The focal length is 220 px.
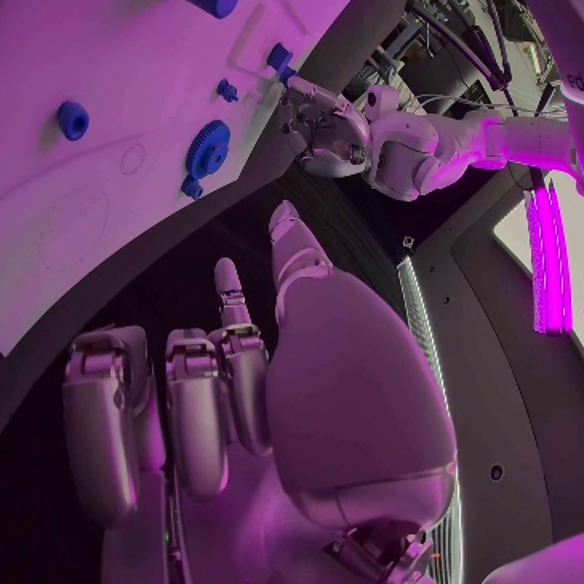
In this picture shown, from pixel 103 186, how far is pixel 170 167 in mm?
81

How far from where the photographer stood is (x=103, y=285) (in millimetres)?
198

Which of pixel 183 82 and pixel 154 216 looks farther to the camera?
pixel 154 216

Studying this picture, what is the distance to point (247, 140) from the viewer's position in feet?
1.006

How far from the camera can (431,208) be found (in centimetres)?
224.2

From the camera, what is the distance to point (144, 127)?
118 millimetres

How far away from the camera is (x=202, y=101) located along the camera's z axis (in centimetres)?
16.0

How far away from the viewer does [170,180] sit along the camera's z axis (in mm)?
199

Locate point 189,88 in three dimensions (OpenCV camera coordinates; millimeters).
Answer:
(-81, -134, 135)

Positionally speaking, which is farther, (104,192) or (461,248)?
(461,248)

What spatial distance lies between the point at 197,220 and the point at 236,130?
0.548 ft

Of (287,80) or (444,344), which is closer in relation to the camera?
(287,80)

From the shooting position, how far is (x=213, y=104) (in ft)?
0.581

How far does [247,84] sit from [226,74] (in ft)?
0.147

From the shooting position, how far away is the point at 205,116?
7.09 inches

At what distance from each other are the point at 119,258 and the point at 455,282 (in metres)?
2.161

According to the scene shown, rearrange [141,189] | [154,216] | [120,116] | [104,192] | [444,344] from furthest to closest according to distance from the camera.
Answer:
1. [444,344]
2. [154,216]
3. [141,189]
4. [104,192]
5. [120,116]

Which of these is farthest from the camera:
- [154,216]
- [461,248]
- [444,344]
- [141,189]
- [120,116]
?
[461,248]

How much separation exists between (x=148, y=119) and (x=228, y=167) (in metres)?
0.211

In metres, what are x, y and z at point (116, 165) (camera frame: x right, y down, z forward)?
(-0.128, -0.077, 0.117)

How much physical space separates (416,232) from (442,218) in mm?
366

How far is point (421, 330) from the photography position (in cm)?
166.3

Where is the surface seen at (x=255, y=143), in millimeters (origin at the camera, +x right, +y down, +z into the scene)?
(-63, -212, 346)
